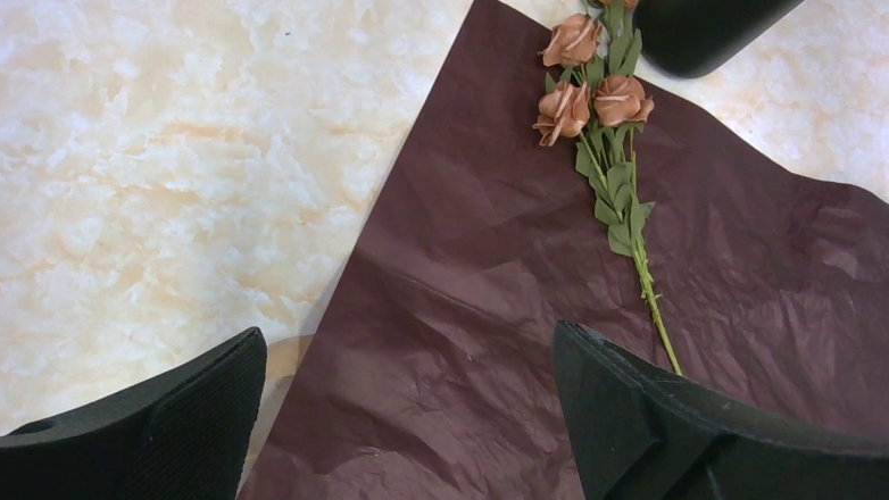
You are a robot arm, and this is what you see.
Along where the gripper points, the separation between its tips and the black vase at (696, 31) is 33.7 cm.
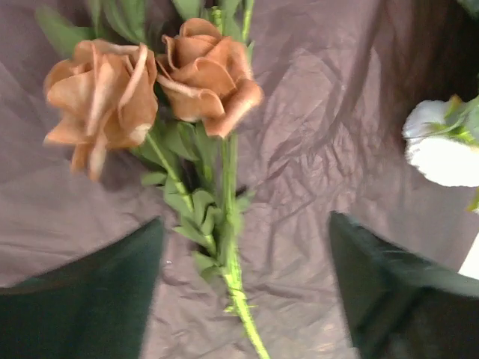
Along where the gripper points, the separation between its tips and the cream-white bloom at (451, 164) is 8.5 cm.
